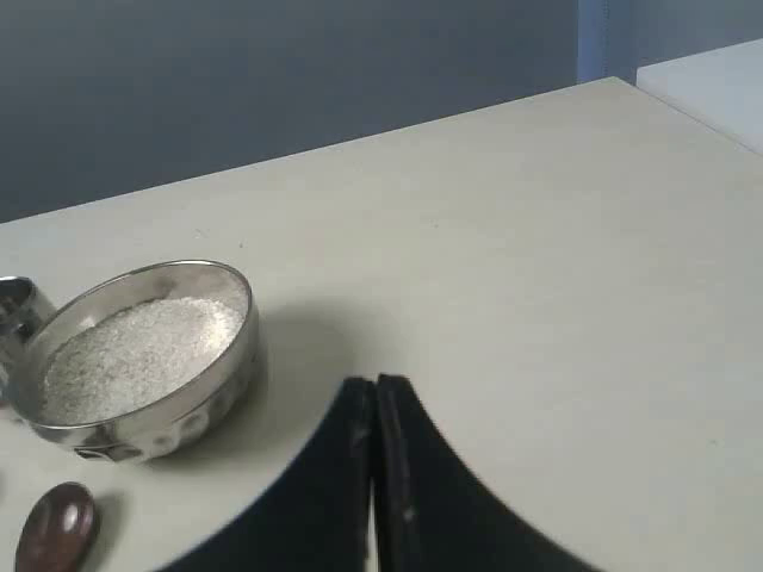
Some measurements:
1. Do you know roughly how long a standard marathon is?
A standard marathon is about 42.2 kilometres long.
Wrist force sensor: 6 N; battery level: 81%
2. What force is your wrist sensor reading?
My wrist force sensor is reading 6 N.
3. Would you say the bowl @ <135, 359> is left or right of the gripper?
Left.
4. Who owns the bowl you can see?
I can't tell who owns the bowl from the picture.
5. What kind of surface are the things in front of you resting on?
A pale, smooth tabletop.
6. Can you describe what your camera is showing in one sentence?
A shiny metal bowl filled with white grains sits on a pale table, with another metal container and a rounded brown object near the left edge and my dark gripper at the bottom.
